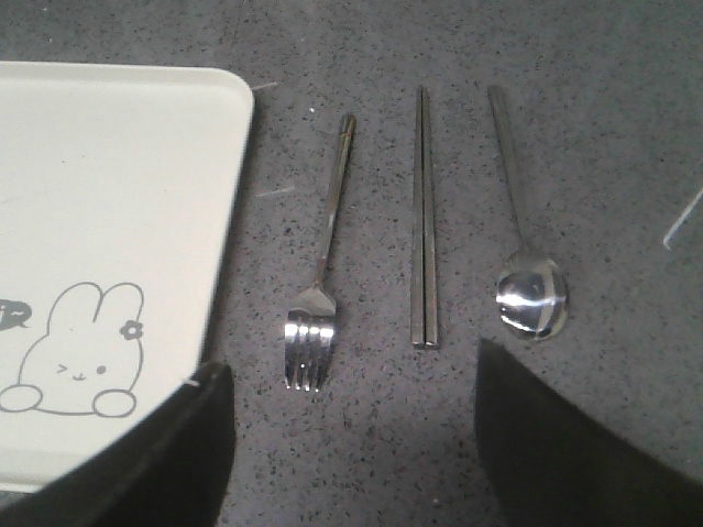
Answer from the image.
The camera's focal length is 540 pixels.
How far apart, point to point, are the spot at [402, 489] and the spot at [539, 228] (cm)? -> 16.3 cm
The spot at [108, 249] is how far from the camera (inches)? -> 12.0 in
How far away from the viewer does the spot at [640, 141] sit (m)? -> 0.345 m
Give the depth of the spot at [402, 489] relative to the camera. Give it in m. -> 0.242 m
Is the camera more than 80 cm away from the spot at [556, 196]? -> nope
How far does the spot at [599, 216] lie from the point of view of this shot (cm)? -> 31.6 cm
